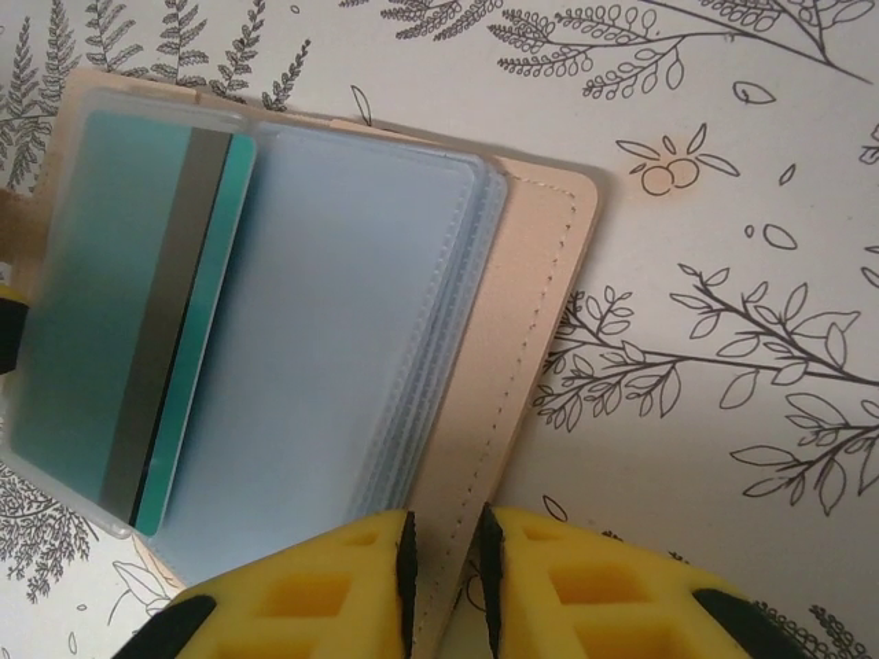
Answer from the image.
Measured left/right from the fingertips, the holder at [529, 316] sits 1.3cm to the right.
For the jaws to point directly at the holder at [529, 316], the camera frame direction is up.
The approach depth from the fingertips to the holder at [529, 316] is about 1.4cm.
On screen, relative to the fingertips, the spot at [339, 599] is lower.
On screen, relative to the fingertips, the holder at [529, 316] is higher.
